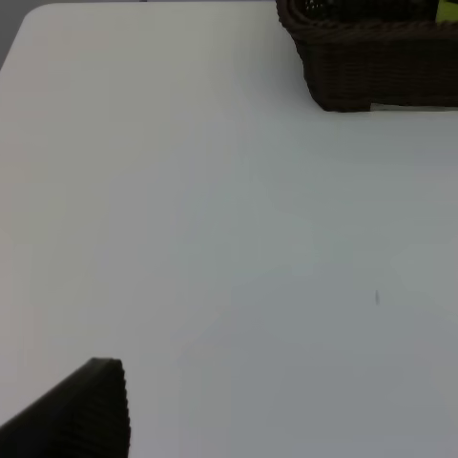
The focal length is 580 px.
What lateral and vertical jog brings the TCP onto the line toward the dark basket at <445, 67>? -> 5.0 inches right, 0.4 inches up
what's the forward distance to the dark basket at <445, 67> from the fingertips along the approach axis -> 16.2 inches
